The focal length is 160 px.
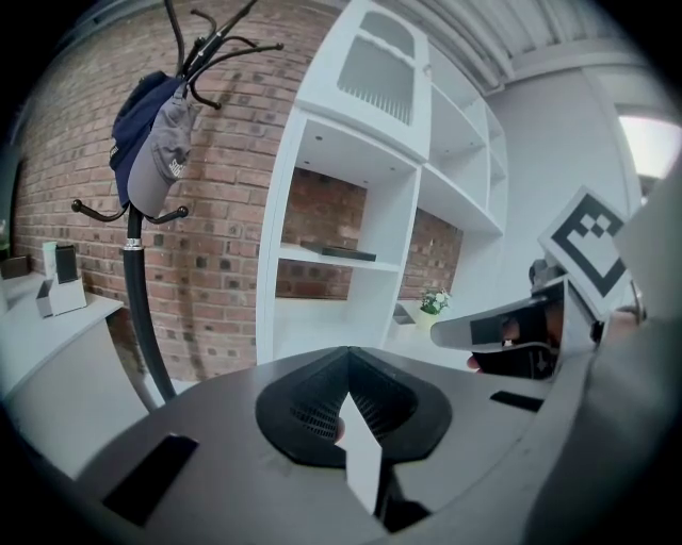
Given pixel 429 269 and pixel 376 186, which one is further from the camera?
pixel 429 269

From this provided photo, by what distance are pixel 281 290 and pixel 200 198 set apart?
1.358 feet

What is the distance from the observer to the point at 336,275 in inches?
24.51

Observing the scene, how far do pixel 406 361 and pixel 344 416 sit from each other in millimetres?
238

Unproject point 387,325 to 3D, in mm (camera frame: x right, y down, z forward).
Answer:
(104, 132, 373)

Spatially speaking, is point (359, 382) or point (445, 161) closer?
point (359, 382)

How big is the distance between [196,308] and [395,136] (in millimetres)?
766

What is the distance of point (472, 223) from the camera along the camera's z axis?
0.618 m

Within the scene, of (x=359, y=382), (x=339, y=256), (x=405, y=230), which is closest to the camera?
(x=359, y=382)

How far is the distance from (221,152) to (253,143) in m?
0.109

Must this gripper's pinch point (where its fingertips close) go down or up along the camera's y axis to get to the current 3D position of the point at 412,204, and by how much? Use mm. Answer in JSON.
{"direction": "up", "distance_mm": 201}

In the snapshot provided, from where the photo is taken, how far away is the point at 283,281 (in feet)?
1.799

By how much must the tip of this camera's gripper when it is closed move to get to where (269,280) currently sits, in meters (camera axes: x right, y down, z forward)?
(-0.129, -0.038, 0.134)

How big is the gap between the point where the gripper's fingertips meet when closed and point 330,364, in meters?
0.030

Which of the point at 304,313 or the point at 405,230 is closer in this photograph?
the point at 405,230

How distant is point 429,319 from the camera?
583 mm

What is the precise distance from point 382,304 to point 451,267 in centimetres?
80.9

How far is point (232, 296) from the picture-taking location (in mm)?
489

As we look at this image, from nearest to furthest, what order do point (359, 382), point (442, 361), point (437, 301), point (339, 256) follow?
1. point (359, 382)
2. point (339, 256)
3. point (442, 361)
4. point (437, 301)

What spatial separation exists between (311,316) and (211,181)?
0.557m

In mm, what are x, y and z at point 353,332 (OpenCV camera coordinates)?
(27, 193, 482)

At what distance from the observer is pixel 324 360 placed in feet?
0.285

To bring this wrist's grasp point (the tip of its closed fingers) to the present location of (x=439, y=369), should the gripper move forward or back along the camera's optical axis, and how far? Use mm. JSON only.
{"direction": "back", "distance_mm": 40}

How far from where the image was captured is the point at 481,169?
46.9cm

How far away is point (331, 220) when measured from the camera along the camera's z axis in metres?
0.570

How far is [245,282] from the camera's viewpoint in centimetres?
49.8

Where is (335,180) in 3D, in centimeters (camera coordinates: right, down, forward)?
(-3.5, -32.9, 53.6)
